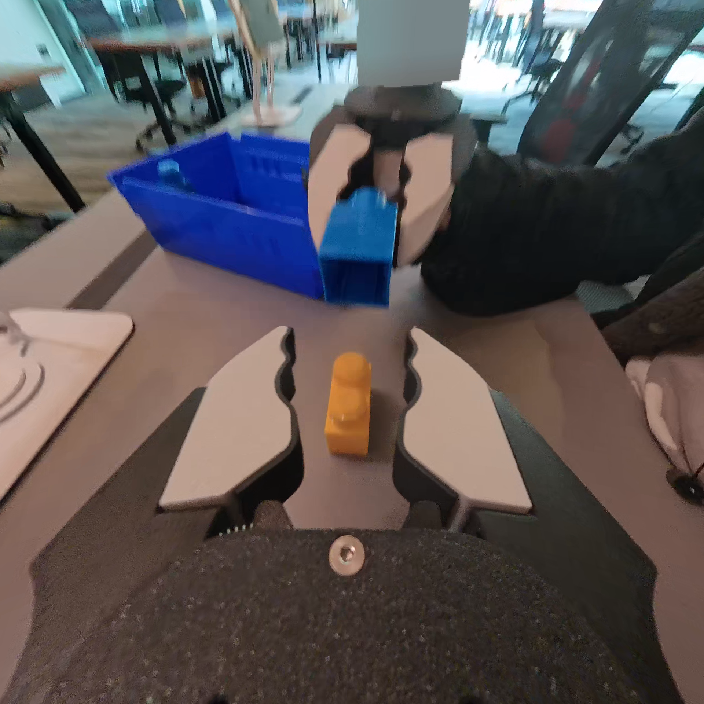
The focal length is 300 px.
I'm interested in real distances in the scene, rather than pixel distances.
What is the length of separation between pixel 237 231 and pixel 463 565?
1.130ft

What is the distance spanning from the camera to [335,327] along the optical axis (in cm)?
32.6

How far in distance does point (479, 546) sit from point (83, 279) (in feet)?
1.713

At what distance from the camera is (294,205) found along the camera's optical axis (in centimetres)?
49.4

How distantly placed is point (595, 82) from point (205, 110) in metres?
4.657

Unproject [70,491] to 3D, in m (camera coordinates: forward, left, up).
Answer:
(0.220, 0.210, -0.104)

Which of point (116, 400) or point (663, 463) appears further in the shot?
point (116, 400)

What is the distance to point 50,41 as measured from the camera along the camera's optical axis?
402.5 centimetres

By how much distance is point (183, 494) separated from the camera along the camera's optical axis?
0.061 metres

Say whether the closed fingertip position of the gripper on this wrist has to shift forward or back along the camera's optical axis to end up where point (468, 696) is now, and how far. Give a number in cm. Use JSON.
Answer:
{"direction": "back", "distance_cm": 10.7}

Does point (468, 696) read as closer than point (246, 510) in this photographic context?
Yes

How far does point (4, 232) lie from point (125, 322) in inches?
103.39

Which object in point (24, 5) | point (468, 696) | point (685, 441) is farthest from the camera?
point (24, 5)

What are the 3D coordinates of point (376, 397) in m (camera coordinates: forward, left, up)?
(0.269, -0.023, -0.042)

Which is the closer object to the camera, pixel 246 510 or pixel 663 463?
pixel 246 510

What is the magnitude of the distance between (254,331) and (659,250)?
0.432 m

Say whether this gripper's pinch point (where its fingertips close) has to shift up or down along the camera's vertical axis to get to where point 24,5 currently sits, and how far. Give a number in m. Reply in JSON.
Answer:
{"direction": "up", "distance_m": 4.358}

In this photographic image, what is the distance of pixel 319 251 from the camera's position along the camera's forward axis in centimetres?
12.5

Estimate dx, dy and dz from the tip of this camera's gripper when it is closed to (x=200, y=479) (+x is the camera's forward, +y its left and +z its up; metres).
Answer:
(-0.079, 0.032, -0.037)

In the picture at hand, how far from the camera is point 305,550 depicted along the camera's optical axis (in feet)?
0.162

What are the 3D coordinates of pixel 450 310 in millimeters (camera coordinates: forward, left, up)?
(341, -113, 48)

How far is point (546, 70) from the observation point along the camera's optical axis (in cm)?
307.1

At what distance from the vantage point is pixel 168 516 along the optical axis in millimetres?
58

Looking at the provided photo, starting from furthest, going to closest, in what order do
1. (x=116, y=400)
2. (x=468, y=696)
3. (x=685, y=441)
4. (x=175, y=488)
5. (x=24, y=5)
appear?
(x=24, y=5) → (x=116, y=400) → (x=685, y=441) → (x=175, y=488) → (x=468, y=696)

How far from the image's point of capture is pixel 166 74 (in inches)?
123.14

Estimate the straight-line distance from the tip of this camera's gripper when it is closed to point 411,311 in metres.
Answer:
0.212

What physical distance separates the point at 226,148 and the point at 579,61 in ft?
3.620
